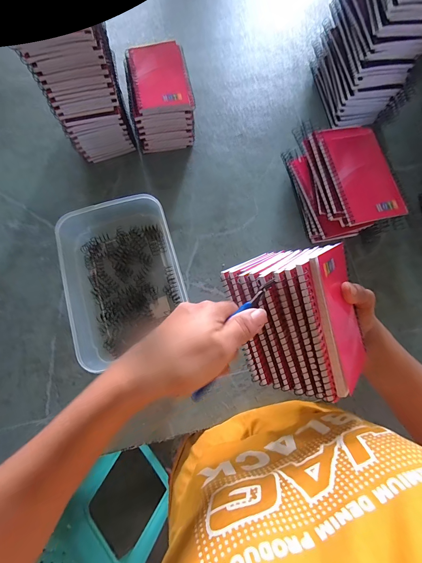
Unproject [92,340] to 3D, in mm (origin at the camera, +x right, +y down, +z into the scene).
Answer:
(-169, 84, 397)

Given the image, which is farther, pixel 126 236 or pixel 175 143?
pixel 175 143

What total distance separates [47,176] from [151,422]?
465 millimetres

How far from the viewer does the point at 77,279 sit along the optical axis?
1.363ft

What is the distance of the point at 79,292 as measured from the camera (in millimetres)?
405

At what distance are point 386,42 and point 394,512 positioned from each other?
54.1 cm

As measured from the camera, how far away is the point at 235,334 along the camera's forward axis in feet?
0.670

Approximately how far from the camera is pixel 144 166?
0.511 metres

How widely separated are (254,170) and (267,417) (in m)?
0.408

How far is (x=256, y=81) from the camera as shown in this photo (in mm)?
566

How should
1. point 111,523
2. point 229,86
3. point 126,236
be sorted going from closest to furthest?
point 126,236 < point 229,86 < point 111,523

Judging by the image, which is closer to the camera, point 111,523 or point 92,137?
point 92,137

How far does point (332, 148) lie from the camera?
1.270 ft

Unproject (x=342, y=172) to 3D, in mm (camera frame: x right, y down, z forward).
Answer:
(183, -151, 385)

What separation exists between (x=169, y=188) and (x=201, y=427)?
1.293 feet

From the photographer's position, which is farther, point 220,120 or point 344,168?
point 220,120

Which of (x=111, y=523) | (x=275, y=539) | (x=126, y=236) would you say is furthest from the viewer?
(x=111, y=523)

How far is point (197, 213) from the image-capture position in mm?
483

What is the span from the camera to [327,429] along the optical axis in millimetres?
265

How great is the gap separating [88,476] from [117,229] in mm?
657

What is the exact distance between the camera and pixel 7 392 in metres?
0.413

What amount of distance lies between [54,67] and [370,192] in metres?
0.448

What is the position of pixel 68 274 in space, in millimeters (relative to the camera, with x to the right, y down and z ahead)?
(-203, -10, 395)
